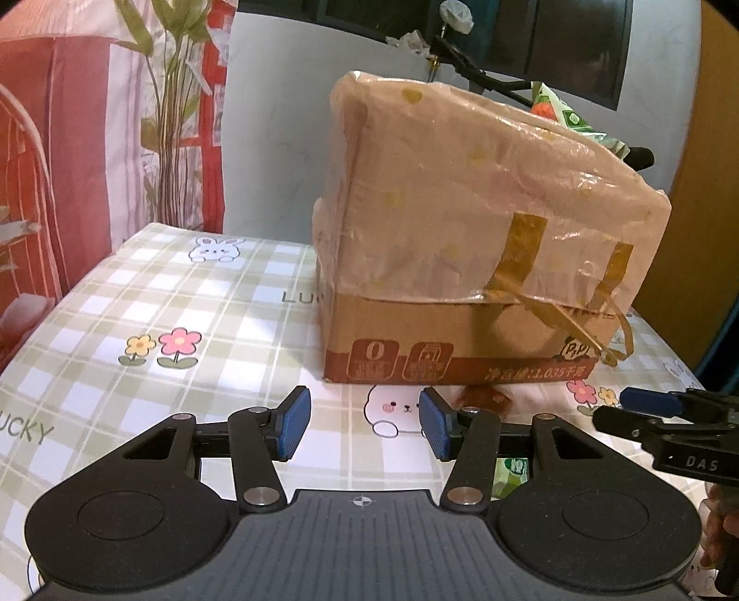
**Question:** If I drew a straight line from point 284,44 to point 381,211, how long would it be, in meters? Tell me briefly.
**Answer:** The segment joining point 284,44 and point 381,211 has a length of 1.100 metres.

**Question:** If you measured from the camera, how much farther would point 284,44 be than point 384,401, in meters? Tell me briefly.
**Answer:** The front-to-back separation from point 384,401 back to point 284,44 is 0.594 metres.

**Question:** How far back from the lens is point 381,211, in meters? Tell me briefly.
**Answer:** Relative to the camera, point 381,211 sits at a depth of 0.188 metres.

